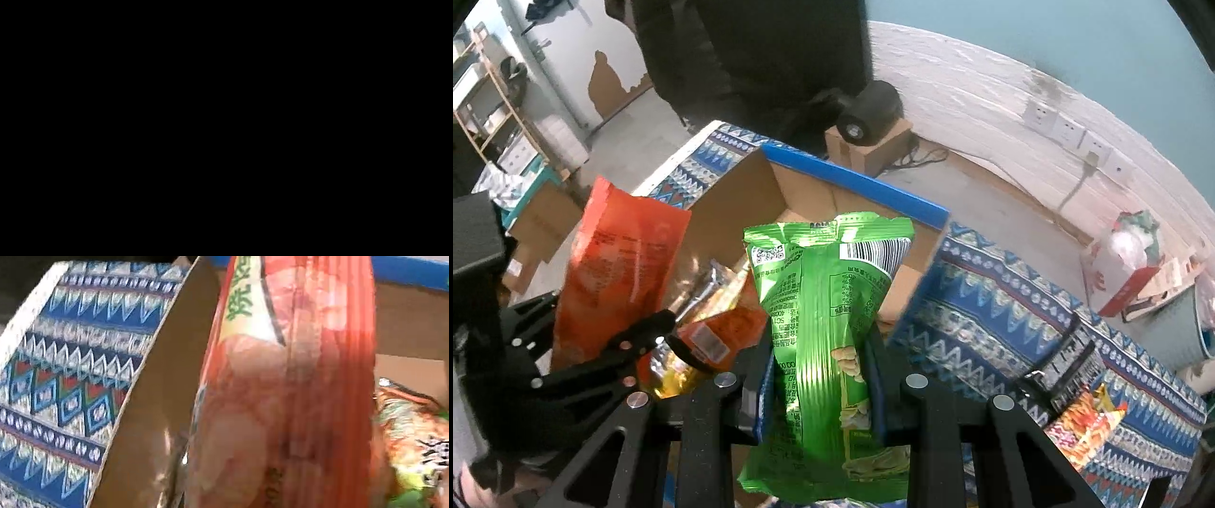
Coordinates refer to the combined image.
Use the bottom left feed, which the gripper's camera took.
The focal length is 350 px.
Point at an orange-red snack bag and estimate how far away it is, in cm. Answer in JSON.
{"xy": [287, 383], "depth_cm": 6.5}
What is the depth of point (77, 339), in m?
0.359
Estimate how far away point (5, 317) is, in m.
0.906
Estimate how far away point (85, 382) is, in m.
0.332
